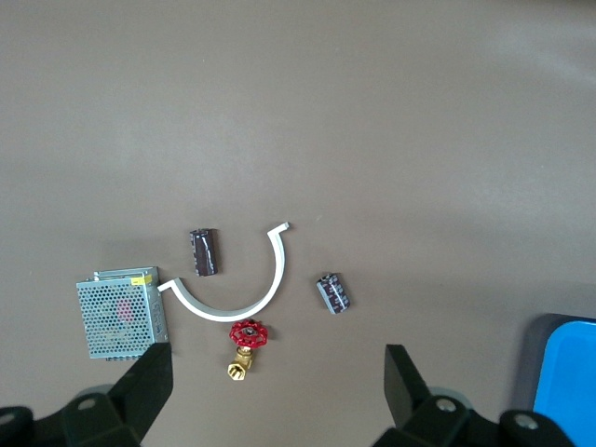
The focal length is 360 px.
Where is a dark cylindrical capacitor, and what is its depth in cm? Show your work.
Pixel: (331, 291)
Edge pixels: (325, 275), (341, 311)
Span in the image = √((341 - 325)² + (311 - 275)²) = 39 px
True span ≈ 5.0 cm
Distance = focal length × true span / span in the image = 360 × 5.0 / 39 = 46.2 cm
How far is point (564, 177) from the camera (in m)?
0.45
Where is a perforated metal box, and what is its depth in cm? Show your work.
Pixel: (121, 303)
Edge pixels: (115, 270), (129, 359)
Span in the image = √((129 - 115)² + (359 - 270)²) = 90 px
True span ≈ 12.6 cm
Distance = focal length × true span / span in the image = 360 × 12.6 / 90 = 50.4 cm
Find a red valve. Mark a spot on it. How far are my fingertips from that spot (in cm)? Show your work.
Where the fingertips would meet: at (278, 363), depth ≈ 16.4 cm
Red valve: at (249, 334), depth ≈ 47.5 cm
Ahead = object depth - fingertip depth = 47.5 - 16.4 = 31.1 cm
Right of the fingertips ≈ -5.8 cm
Down from the fingertips ≈ 7.9 cm
Total distance = √(ahead² + right² + down²) = √(31.1² + (-5.8)² + 7.9²) = 32.6 cm
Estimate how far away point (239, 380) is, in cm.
52.2
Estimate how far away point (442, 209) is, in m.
0.47
